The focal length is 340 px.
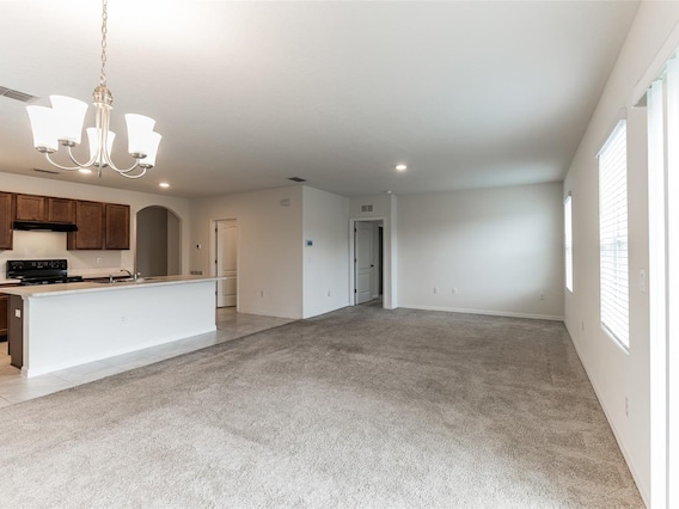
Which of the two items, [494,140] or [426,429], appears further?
[494,140]

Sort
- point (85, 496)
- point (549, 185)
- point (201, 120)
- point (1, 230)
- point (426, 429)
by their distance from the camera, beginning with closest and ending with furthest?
1. point (85, 496)
2. point (426, 429)
3. point (201, 120)
4. point (1, 230)
5. point (549, 185)

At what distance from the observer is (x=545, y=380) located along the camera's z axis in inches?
131

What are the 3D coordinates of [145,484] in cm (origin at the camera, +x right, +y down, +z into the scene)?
(-106, 125, 189)

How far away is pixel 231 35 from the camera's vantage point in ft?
6.69

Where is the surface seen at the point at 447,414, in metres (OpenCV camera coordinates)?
(0.86, 1.26, 2.67)

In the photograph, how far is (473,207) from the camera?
6.92 metres

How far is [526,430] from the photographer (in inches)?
94.2

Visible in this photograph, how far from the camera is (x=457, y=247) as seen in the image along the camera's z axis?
23.4ft

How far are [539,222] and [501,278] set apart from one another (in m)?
1.27

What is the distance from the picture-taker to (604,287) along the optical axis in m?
2.83

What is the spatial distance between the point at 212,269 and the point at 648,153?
759cm

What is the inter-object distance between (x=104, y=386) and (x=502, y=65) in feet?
14.2

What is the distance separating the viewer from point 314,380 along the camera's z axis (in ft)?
11.2

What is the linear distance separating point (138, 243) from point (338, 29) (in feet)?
27.2

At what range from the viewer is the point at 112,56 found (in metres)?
2.26

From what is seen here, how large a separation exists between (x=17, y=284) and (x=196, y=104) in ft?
14.7

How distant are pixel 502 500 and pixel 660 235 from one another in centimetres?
153

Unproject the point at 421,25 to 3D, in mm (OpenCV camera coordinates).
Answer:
(469, -1305, 1930)

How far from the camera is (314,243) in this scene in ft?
22.5

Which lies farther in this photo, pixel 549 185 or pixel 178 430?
pixel 549 185

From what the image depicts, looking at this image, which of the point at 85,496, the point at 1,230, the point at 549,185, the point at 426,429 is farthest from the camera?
the point at 549,185

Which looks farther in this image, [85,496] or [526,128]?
[526,128]
